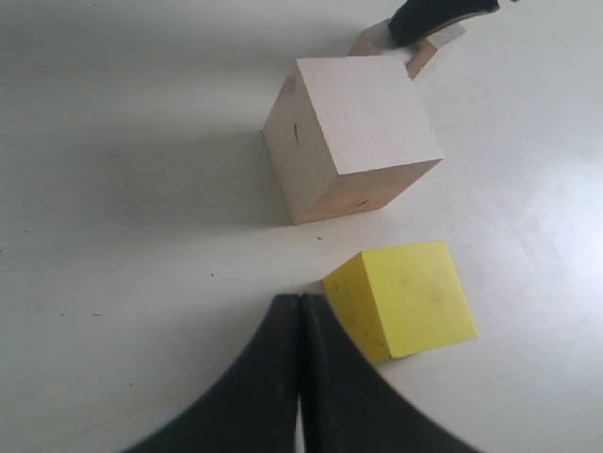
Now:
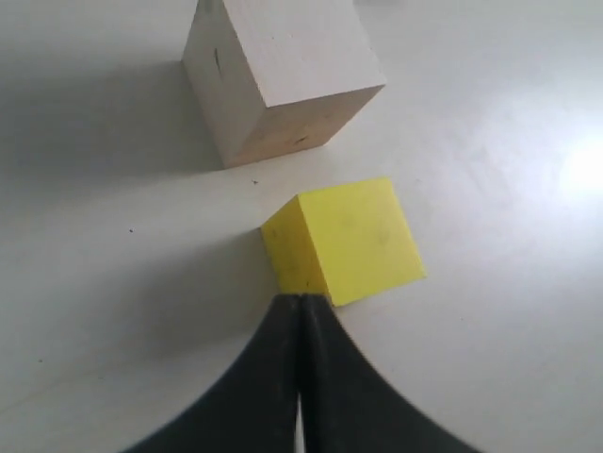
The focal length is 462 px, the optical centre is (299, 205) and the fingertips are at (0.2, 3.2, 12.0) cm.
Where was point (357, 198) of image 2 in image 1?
[415, 258]
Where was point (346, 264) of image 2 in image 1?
[403, 319]
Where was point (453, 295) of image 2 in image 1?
[505, 361]
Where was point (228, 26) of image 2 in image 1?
[308, 106]
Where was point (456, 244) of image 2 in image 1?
[507, 310]
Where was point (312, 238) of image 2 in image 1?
[373, 292]
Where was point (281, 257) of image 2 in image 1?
[341, 308]
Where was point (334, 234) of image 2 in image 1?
[393, 290]
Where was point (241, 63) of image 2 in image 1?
[318, 137]
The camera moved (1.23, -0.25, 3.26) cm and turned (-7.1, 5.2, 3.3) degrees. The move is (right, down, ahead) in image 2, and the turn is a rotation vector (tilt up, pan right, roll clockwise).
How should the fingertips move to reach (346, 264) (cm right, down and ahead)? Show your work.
Same point in image 1: (403, 319)
Lens distortion: small
With the camera's turn undone = (403, 319) rotated by (7.1, -5.2, -3.3) degrees = (362, 254)
Disparity in x = 362 − 346 = 16 px
Pixels from centre = 362 − 299 = 63 px
Depth = (focal length × move right − pixels from centre × move ahead) / disparity = (462 × 1.23 − 63 × 3.26) / 16 = (568.26 − 205.38) / 16 = 362.88 / 16 = 22.7 cm
Right of the camera = (x − centre x) × depth / focal length = (346 − 299) × 22.7 / 462 = 2.3 cm
Down from the camera = (y − centre y) × depth / focal length = (264 − 205) × 22.7 / 462 = 2.9 cm
From the fingertips = (right, down, depth) − fingertips = (2.3, 2.9, 22.7) − (0.2, 3.2, 12.0) = (2.1, -0.3, 10.7) cm
Between the fingers? no
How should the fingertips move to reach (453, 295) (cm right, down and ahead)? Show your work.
Same point in image 1: (505, 361)
Lens distortion: small, but the shift is too small to rely on once the turn is undone
Depth ≈ 33.0 cm
Right of the camera = (x − centre x) × depth / focal length = (453 − 299) × 33.0 / 462 = 11.0 cm
Down from the camera = (y − centre y) × depth / focal length = (295 − 205) × 33.0 / 462 = 6.4 cm
From the fingertips = (right, down, depth) − fingertips = (11.0, 6.4, 33.0) − (0.2, 3.2, 12.0) = (10.8, 3.2, 21.0) cm
Between the fingers? no
